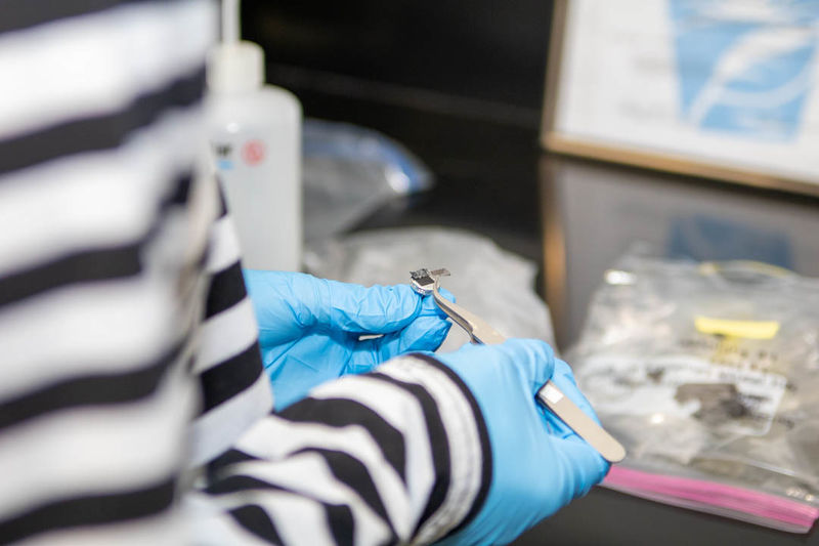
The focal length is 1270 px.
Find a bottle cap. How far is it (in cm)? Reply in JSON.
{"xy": [235, 67], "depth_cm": 74.8}
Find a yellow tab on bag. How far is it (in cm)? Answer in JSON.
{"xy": [737, 328], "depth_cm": 77.4}
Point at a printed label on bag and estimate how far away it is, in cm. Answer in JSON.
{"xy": [684, 391], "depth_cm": 71.6}
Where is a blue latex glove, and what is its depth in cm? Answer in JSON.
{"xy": [334, 327], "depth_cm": 60.5}
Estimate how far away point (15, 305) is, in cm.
40.0
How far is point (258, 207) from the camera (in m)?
0.780
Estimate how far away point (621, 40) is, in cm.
98.6
